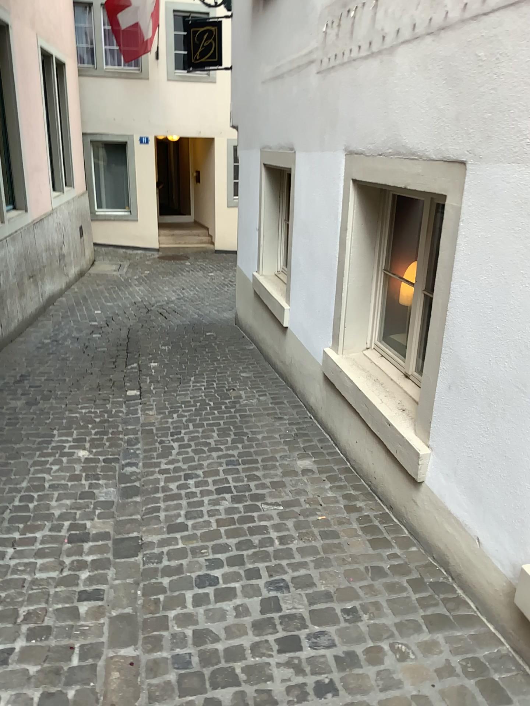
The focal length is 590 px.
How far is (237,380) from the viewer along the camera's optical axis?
4758 mm

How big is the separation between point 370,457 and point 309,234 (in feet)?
5.53

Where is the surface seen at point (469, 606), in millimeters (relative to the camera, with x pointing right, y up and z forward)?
(750, -956, 2139)

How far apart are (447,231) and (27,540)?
220 centimetres

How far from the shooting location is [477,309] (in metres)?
2.09

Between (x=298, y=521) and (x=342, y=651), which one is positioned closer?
(x=342, y=651)

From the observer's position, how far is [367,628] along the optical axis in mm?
2047

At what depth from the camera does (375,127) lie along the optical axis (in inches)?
113

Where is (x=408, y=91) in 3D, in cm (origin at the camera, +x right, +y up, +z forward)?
(62, 109, 251)

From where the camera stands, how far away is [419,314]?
3.15m

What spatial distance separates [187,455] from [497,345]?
204 centimetres

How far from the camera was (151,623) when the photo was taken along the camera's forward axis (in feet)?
6.90

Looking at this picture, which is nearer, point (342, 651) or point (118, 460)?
point (342, 651)

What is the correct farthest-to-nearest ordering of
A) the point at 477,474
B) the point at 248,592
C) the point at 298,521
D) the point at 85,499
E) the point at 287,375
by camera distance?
the point at 287,375, the point at 85,499, the point at 298,521, the point at 248,592, the point at 477,474

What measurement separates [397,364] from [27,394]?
276 centimetres

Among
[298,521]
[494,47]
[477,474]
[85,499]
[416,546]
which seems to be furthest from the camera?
[85,499]

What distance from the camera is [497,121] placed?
1900mm

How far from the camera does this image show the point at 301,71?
157 inches

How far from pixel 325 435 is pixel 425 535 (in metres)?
1.27

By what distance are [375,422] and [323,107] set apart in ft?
6.51

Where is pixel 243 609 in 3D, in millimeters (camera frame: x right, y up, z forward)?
(-77, -973, 2154)

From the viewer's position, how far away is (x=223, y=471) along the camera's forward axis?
10.7 feet

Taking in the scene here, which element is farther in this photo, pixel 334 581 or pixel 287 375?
pixel 287 375
